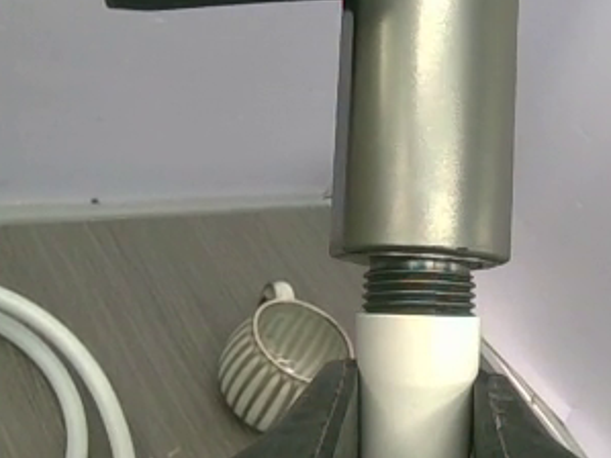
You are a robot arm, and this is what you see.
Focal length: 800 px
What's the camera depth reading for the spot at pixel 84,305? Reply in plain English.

About 66cm.

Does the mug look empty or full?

The mug looks empty.

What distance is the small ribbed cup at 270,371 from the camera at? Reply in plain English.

It's 59cm away.

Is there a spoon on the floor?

No, there is no spoon in view.

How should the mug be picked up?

Grip it gently by its handle or rim, since it may be breakable.

